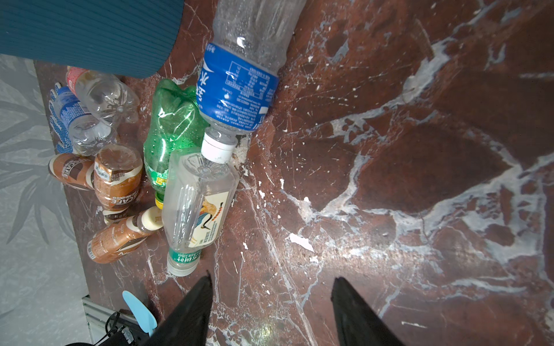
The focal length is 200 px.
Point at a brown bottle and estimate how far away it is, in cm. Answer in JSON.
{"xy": [122, 237], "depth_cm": 30.1}
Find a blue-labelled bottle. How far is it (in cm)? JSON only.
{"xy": [245, 55], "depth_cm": 13.9}
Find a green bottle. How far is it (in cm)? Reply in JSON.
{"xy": [177, 124], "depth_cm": 18.7}
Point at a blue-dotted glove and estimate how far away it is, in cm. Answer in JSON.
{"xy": [64, 147], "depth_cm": 50.0}
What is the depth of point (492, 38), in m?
0.117
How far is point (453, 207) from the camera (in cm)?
13.5
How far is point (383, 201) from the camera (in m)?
0.156
